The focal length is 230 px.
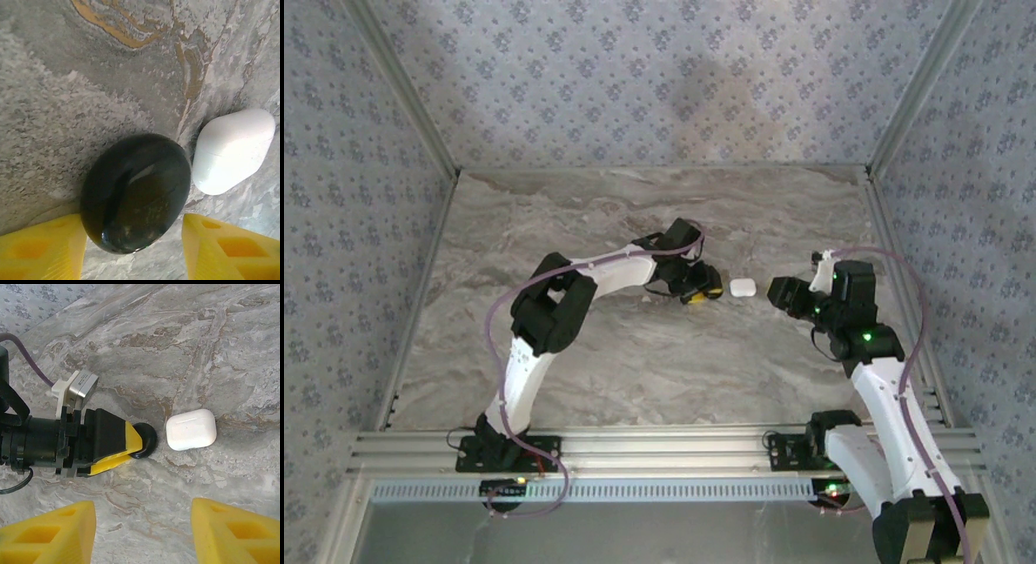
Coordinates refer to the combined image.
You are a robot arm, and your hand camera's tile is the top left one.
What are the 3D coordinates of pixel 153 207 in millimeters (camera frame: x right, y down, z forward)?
(5, 24, 81)

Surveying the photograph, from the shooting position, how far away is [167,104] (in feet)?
0.33

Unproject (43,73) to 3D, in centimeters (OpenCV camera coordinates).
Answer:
(-2.7, -1.8, 6.2)

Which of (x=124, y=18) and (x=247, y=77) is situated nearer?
(x=124, y=18)

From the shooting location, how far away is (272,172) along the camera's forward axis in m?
0.25

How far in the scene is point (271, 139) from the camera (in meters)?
0.14

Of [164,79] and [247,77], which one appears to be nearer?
[164,79]

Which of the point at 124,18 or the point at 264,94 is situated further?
the point at 264,94

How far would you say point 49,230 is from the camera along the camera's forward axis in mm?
71

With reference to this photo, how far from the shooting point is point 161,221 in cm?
8.7

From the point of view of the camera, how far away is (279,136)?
0.21 meters

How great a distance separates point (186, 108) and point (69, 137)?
0.06m

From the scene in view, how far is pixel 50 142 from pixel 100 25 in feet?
0.13

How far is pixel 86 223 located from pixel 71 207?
0.01m

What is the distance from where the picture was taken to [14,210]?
71 millimetres

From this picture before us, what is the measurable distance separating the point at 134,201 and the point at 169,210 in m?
0.02

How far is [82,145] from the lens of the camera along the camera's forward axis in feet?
0.26
